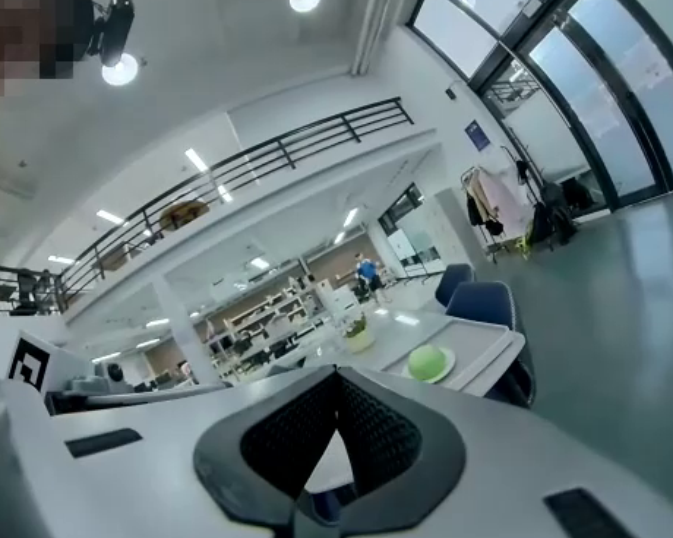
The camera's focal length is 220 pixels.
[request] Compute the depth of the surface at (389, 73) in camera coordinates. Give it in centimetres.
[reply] 359.9 centimetres
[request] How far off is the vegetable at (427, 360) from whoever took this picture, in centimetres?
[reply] 50.5 centimetres
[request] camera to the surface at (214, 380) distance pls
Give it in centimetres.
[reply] 283.0 centimetres
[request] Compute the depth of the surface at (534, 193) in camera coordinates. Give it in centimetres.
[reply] 228.5 centimetres
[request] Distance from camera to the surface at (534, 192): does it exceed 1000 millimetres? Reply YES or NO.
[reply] YES
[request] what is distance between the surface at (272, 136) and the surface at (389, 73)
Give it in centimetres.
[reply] 279.7 centimetres
